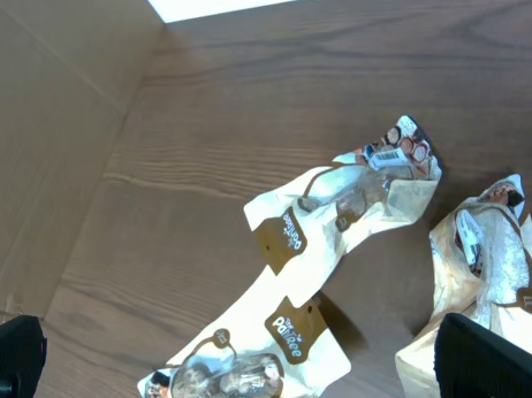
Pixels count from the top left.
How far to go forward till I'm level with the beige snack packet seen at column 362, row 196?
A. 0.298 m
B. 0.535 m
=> A. 0.298 m
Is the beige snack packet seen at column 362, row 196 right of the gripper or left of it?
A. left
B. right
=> B. right
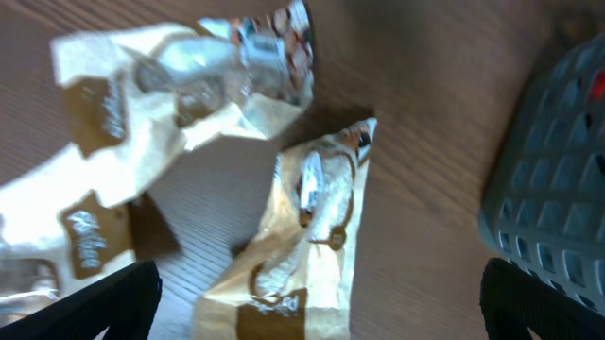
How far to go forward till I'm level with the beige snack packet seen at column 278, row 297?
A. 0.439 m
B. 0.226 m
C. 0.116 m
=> C. 0.116 m
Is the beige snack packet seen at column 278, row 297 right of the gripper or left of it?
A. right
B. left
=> B. left
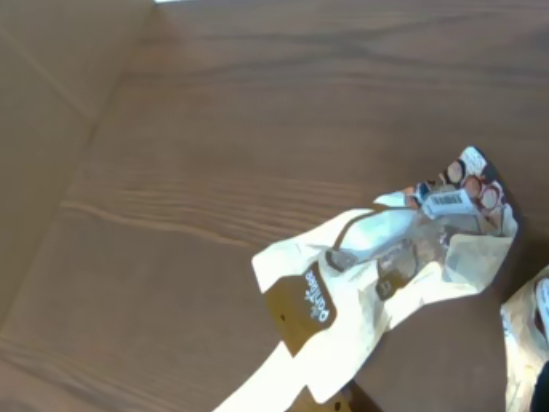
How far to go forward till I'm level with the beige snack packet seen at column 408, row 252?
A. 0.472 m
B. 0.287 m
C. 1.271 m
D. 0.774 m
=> B. 0.287 m
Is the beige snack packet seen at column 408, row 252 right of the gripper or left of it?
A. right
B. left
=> A. right
